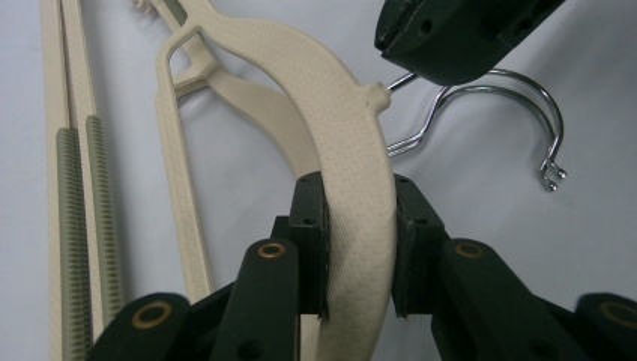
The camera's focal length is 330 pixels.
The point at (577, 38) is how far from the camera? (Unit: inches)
It's roughly 5.4 inches from the lens.
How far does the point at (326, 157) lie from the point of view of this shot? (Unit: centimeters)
Roughly 8.3 centimeters from the viewpoint.
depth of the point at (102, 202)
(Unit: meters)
The camera is 0.148 meters from the point at (102, 202).
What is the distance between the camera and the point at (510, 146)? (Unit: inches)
Looks like 4.9 inches.
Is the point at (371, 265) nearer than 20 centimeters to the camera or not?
Yes
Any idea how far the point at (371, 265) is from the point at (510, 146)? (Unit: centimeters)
Somewhere around 8.5 centimeters.
